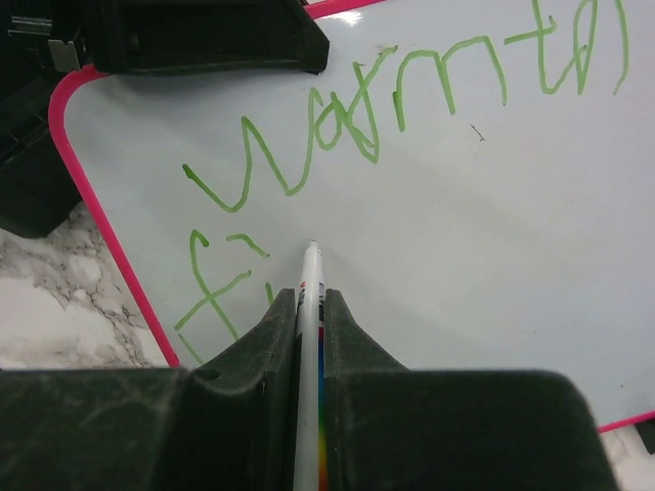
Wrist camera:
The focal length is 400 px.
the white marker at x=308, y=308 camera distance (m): 0.129
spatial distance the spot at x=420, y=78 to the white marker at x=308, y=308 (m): 0.113
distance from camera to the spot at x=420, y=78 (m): 0.174
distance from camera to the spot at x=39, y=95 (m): 0.313
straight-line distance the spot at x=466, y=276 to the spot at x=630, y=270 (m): 0.102
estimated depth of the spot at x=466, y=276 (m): 0.214
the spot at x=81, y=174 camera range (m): 0.167
